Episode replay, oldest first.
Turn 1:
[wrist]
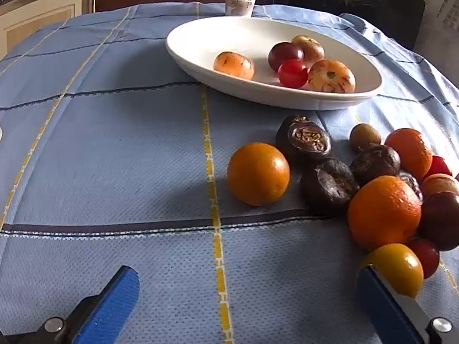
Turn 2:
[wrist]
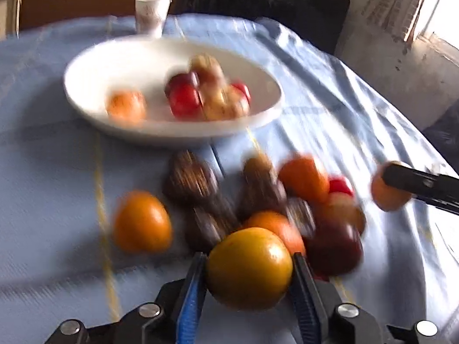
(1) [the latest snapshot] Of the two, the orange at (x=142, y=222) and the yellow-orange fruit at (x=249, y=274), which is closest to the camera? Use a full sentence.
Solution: When the orange at (x=142, y=222) and the yellow-orange fruit at (x=249, y=274) are compared by distance to the camera, the closer is the yellow-orange fruit.
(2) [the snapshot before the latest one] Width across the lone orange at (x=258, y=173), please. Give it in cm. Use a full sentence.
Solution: Side to side, the width of the lone orange at (x=258, y=173) is about 3.7 cm.
